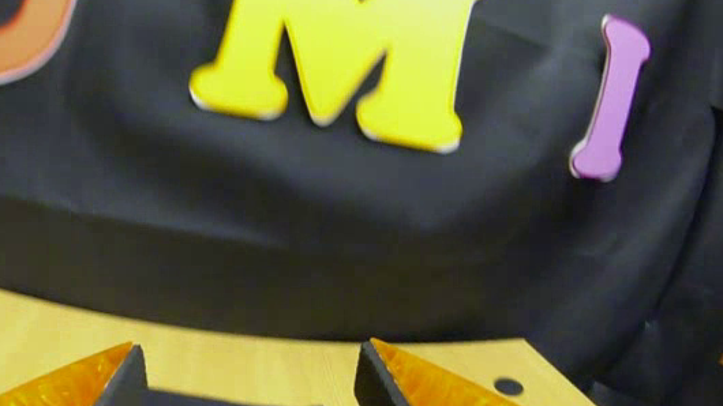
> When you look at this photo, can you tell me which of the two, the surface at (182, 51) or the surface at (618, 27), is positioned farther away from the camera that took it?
the surface at (618, 27)
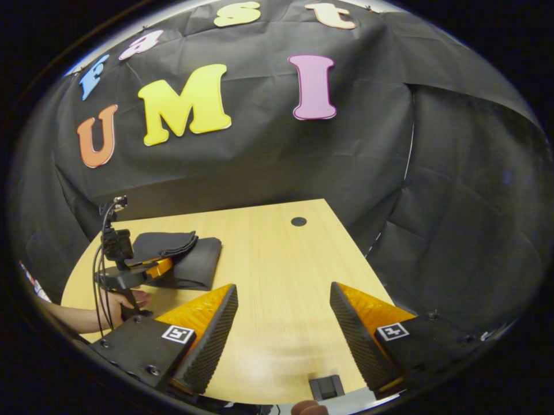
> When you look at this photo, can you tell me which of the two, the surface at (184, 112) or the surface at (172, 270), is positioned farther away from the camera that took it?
the surface at (184, 112)
